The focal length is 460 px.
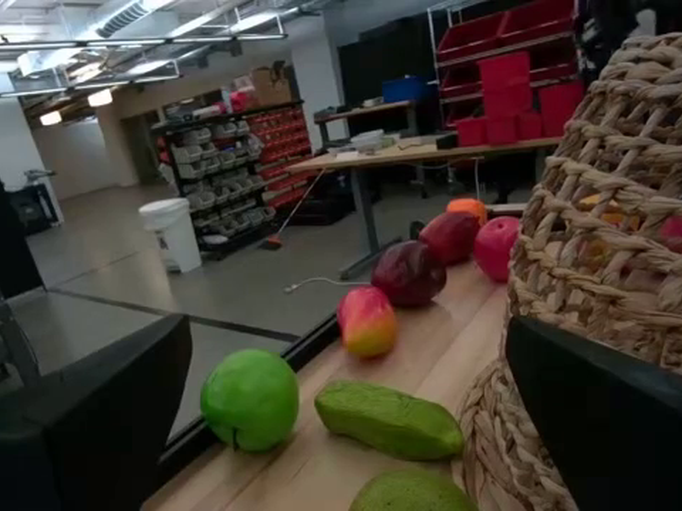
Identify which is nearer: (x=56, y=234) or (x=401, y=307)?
(x=401, y=307)

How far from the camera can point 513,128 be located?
2205mm

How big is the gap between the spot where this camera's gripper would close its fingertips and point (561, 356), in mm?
43

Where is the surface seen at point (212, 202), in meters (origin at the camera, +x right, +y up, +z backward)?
(-1.163, 0.479, -4.094)

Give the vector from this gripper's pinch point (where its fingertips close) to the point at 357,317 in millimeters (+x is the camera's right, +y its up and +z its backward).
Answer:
(12, -45, -377)

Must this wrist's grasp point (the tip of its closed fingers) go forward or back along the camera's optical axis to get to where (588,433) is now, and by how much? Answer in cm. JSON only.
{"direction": "back", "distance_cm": 2.7}

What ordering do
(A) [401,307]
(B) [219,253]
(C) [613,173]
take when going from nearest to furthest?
1. (C) [613,173]
2. (A) [401,307]
3. (B) [219,253]

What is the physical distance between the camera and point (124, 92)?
5.572m

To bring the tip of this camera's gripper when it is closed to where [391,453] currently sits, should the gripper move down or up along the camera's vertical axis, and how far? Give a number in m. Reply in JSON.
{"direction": "down", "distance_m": 0.128}

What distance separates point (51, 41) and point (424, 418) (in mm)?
5983

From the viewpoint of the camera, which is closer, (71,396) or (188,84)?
(71,396)

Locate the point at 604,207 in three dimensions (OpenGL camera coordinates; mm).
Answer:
(109, 20, -196)

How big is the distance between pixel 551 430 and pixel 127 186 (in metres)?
6.423

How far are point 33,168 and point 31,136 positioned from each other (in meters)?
0.370

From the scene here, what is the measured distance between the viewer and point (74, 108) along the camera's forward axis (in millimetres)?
5384

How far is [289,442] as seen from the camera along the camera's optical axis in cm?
38.4

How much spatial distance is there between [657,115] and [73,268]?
5.017 m

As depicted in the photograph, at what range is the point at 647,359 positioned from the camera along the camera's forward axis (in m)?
0.183

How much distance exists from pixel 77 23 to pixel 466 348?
6.004 m

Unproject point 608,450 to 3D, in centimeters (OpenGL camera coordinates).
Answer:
(4.5, -3.3, -7.8)

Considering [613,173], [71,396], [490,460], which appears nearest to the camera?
[71,396]

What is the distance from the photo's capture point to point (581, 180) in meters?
0.212

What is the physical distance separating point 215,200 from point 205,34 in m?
2.534

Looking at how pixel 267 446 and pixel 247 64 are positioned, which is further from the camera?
pixel 247 64

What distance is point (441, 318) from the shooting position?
53.9 centimetres

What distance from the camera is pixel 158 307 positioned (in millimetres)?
3138

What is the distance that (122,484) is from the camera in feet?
0.241
